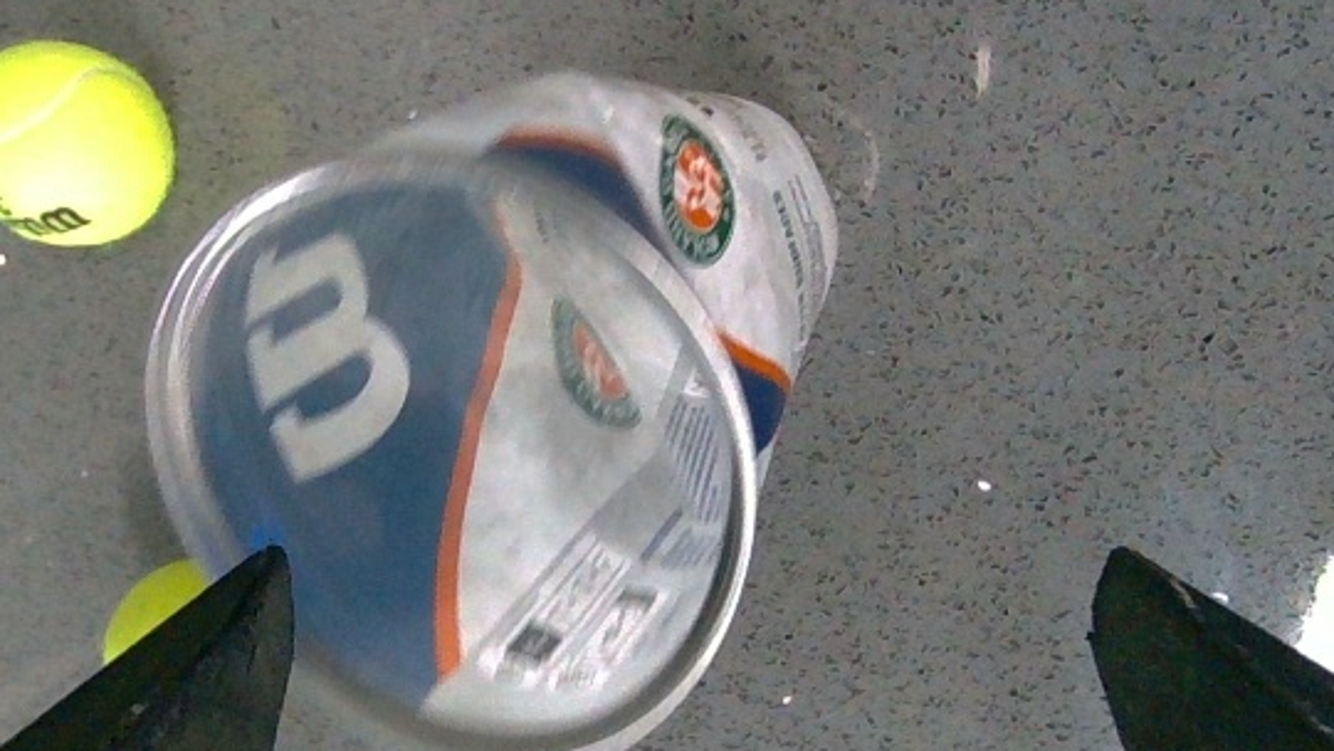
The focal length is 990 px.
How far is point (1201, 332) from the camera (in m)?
0.269
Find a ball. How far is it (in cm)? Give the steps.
Location: (62, 146)
Edge pixels: (62, 43), (62, 243)
Size in the image = 243 - 43 = 200 px
True size ~ 6.5 cm
Depth = focal length * true size / size in the image = 990 * 6.5 / 200 = 32.2 cm
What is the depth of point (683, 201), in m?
0.160
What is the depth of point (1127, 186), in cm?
26.5
